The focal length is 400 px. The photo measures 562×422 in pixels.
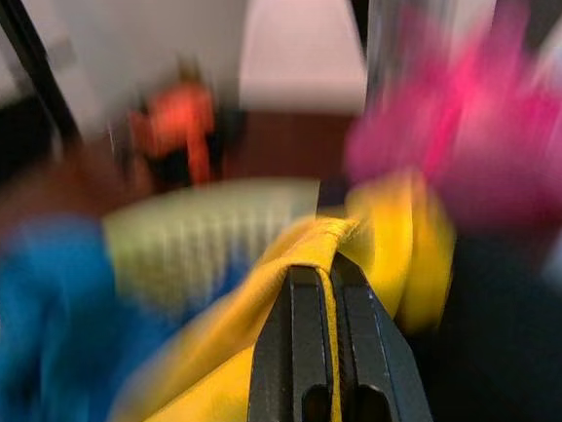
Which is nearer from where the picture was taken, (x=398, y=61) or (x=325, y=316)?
(x=325, y=316)

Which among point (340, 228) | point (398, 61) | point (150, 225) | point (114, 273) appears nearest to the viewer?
point (340, 228)

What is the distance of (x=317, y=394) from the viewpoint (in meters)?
0.066

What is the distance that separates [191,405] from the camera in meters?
0.094

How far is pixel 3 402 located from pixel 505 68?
0.368 m

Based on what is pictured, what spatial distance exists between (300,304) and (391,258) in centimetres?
5.0

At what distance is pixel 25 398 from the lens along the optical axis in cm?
15.7

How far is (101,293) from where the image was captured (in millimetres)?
183

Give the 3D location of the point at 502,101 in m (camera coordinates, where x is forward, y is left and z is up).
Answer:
(0.289, -0.164, 0.081)

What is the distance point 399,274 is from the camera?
118 millimetres

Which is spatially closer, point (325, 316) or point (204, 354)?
point (325, 316)

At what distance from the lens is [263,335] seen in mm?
77

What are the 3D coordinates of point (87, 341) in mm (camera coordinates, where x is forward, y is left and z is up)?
(174, 87, -59)

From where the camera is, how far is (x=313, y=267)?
9.4cm

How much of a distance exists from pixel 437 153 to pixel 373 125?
0.077 metres

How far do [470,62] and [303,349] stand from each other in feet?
1.038

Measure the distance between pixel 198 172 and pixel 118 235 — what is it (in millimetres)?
197

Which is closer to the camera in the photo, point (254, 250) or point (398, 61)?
point (254, 250)

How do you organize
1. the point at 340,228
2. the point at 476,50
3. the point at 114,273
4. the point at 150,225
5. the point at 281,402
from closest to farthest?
the point at 281,402 < the point at 340,228 < the point at 114,273 < the point at 150,225 < the point at 476,50

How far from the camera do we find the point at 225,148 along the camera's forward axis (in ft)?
1.508

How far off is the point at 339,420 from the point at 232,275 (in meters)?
0.165

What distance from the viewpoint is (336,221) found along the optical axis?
11.7 centimetres

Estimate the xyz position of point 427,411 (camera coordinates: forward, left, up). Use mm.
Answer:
(63, -24, -33)
